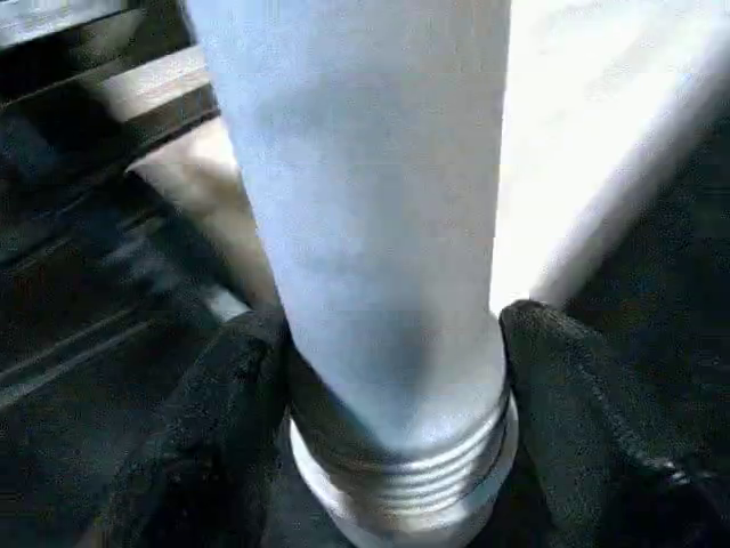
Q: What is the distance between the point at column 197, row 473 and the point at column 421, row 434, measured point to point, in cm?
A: Approximately 4 cm
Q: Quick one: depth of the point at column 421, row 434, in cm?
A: Approximately 8 cm
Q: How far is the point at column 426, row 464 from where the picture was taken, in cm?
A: Approximately 8 cm
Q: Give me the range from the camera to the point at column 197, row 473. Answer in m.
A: Approximately 0.06 m
